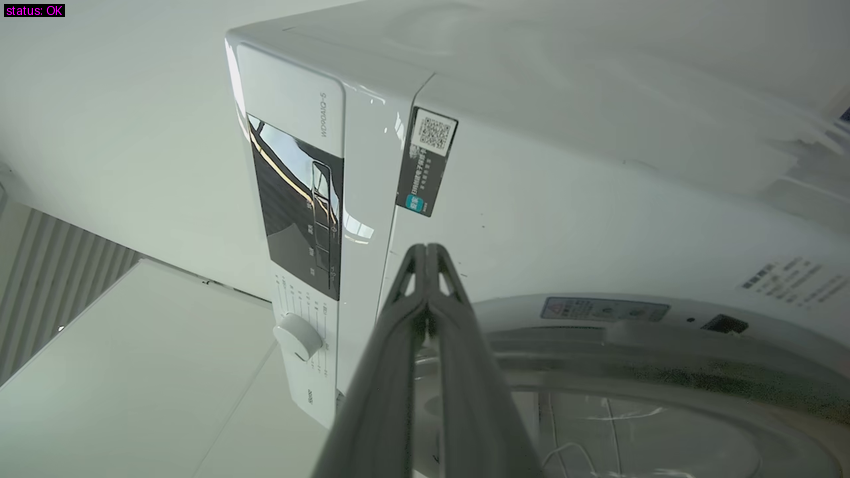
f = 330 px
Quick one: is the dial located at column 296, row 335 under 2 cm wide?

No.

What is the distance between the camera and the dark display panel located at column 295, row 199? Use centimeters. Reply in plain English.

26.3 cm from the camera.

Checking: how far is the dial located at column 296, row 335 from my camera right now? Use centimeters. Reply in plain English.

That's 36.1 cm.

